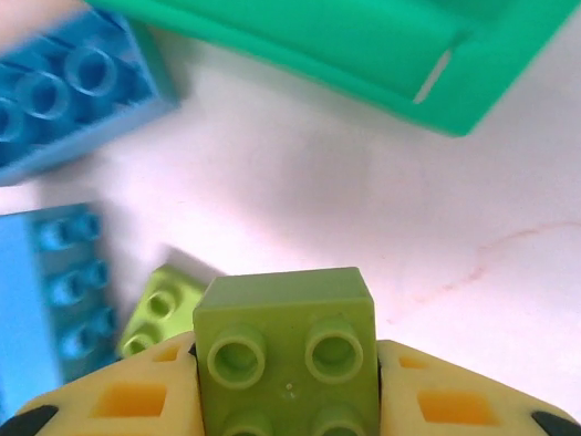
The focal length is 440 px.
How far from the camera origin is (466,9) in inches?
3.83

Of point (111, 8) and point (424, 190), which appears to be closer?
point (111, 8)

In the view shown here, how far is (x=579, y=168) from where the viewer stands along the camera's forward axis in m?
0.135

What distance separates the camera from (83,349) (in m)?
0.129

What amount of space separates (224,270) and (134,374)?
7.5 cm

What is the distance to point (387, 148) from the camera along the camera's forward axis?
13.8cm

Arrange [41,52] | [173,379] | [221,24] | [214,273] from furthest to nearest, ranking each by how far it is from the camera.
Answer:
[214,273]
[41,52]
[221,24]
[173,379]

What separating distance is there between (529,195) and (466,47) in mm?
68

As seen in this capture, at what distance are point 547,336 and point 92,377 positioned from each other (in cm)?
13.6

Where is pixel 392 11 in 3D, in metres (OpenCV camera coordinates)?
(0.022, -0.044, 0.092)

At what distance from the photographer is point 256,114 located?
140 millimetres

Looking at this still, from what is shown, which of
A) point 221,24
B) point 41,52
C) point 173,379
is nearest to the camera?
point 173,379

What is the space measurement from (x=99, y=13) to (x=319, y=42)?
63 millimetres

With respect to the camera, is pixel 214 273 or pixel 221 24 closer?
pixel 221 24

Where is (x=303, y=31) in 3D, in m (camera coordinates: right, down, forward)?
(0.003, -0.043, 0.099)

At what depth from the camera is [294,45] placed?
10.1 centimetres

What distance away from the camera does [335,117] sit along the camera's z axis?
13.8 centimetres

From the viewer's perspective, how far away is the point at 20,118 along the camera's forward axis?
12.4cm

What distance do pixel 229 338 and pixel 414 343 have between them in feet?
0.298

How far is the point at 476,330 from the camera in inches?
5.64

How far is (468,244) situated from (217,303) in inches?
3.69

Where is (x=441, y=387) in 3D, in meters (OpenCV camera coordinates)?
(0.024, 0.027, 0.070)

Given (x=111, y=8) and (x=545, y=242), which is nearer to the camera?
(x=111, y=8)
